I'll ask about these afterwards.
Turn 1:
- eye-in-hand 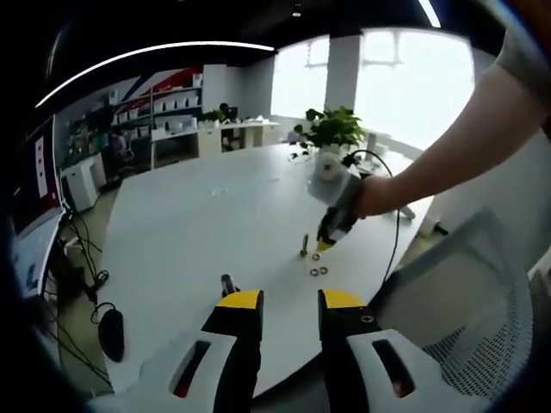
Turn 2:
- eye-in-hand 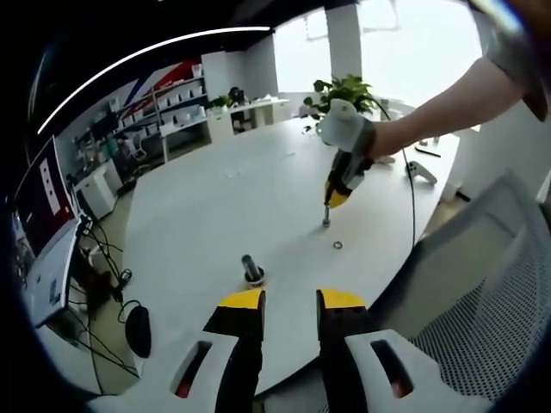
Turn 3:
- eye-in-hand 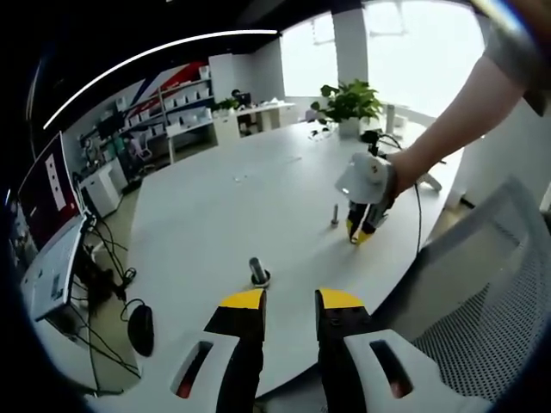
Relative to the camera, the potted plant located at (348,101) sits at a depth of 82.2cm.
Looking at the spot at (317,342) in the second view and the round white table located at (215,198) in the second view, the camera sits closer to the spot at (317,342) in the second view.
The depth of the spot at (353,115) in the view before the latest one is 22.3cm.
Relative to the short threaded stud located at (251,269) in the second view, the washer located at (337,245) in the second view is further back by 7.6cm.
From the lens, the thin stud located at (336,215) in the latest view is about 39.9cm away.
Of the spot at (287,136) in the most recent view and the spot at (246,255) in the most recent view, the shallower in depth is the spot at (246,255) in the most recent view.
